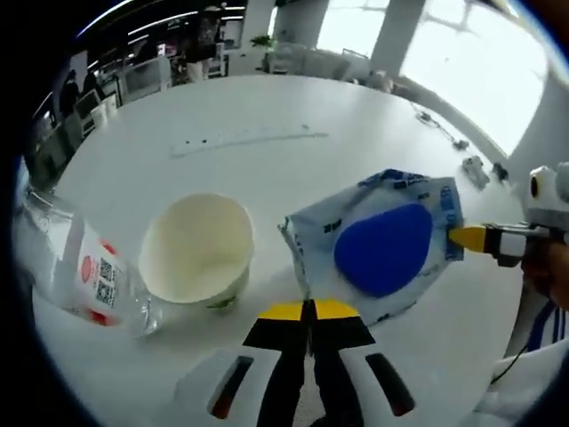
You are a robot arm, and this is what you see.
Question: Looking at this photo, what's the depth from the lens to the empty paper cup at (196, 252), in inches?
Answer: about 5.1 inches

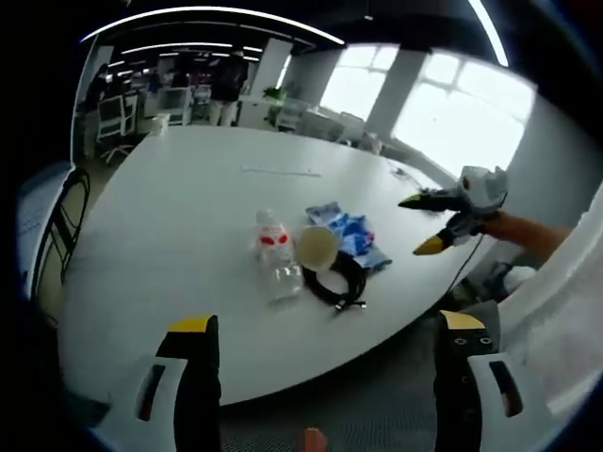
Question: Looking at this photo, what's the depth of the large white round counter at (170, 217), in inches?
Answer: about 12.7 inches

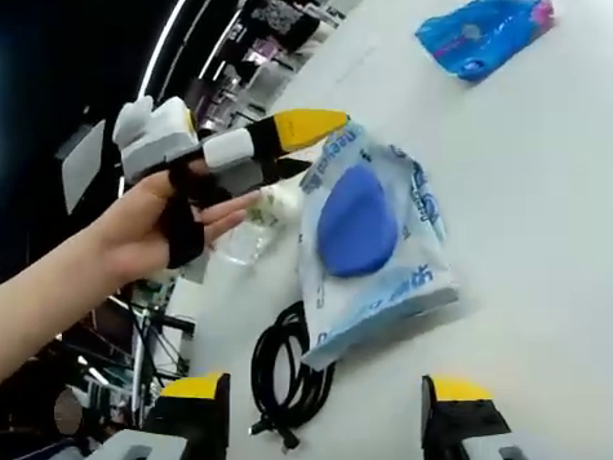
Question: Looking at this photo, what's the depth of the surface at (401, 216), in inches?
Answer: about 6.6 inches

